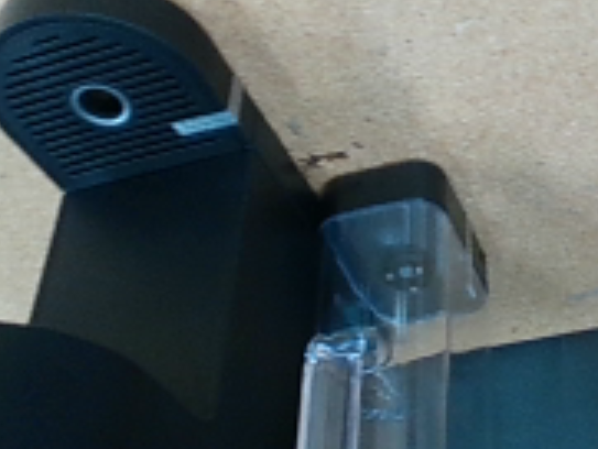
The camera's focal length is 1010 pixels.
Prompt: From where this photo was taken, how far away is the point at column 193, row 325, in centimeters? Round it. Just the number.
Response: 47

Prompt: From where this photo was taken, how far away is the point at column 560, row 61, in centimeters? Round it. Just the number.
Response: 51

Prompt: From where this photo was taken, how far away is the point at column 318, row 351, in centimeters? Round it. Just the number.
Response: 47

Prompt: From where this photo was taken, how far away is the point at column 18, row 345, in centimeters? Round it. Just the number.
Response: 37

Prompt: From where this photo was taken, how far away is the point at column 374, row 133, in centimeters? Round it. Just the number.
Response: 56

